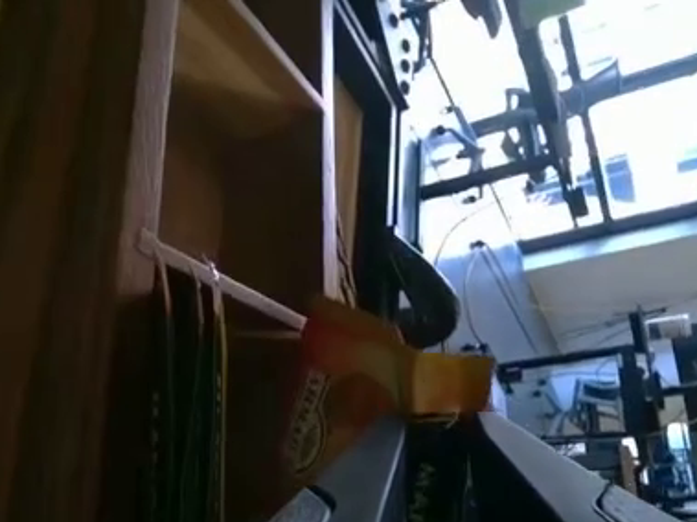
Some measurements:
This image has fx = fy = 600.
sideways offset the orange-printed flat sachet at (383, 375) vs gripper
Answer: Maybe 1.2 cm to the left.
